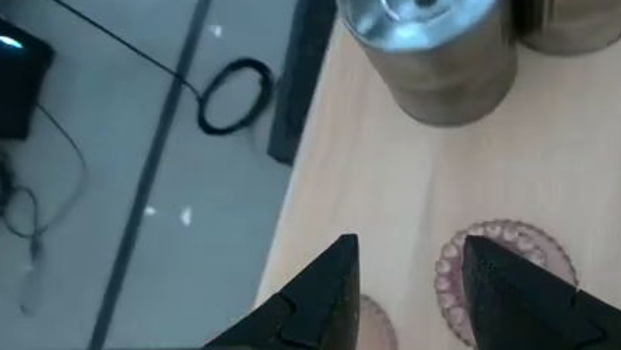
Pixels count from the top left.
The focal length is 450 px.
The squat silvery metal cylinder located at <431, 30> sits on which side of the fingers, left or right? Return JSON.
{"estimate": "right"}
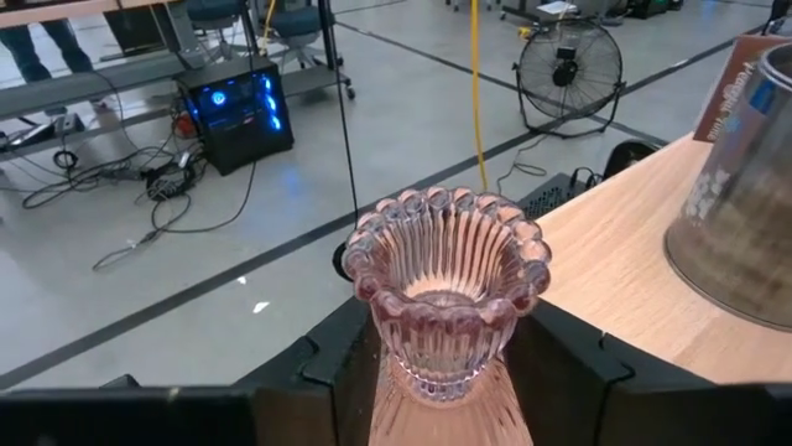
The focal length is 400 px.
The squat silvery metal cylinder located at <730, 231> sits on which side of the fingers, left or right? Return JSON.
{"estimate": "right"}
